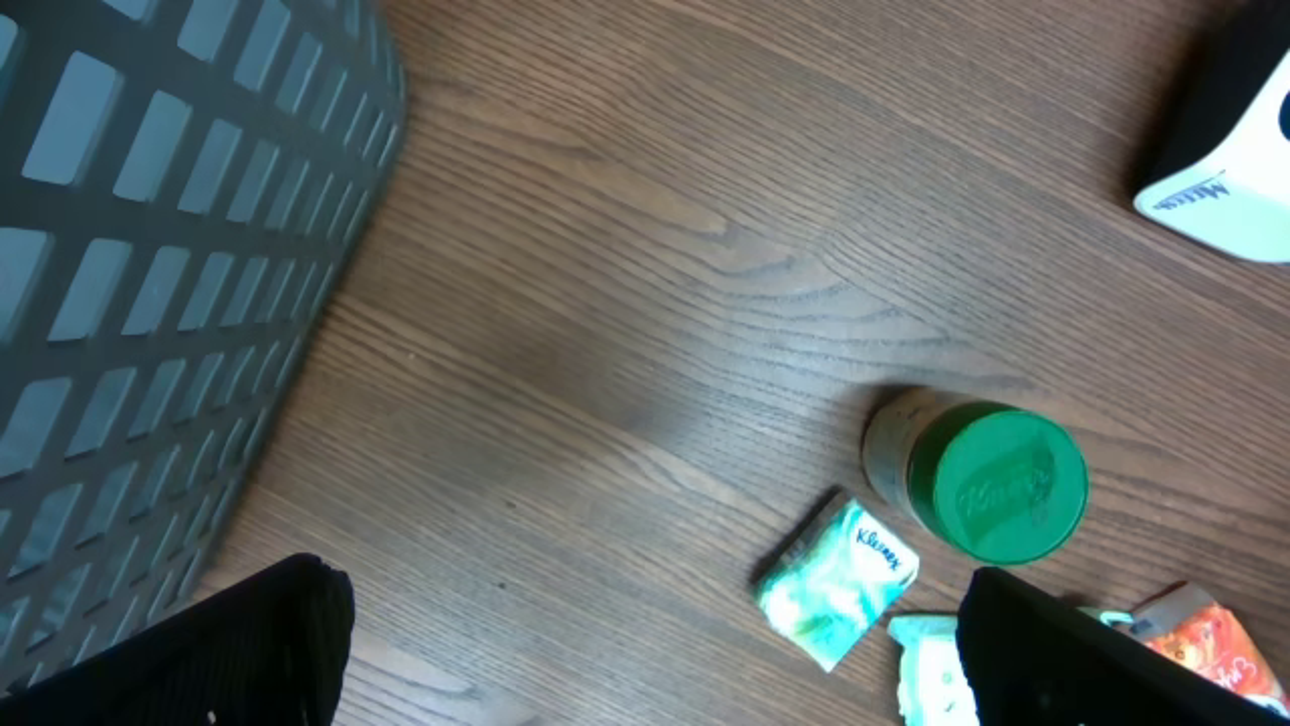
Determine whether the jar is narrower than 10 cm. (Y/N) Y
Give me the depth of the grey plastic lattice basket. ~16.2 cm
